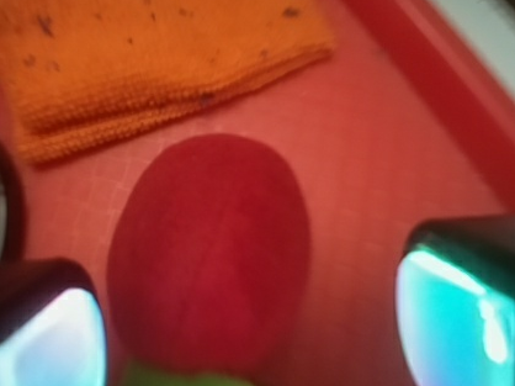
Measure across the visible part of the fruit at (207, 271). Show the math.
Physical span ≈ 5.1 cm
Edge pixels: (199, 370), (219, 133)
Span in pixels = sqrt((219 - 199)^2 + (370 - 133)^2) = 238 px
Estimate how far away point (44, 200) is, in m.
0.122
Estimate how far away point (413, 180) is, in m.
0.129
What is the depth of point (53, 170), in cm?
12.5
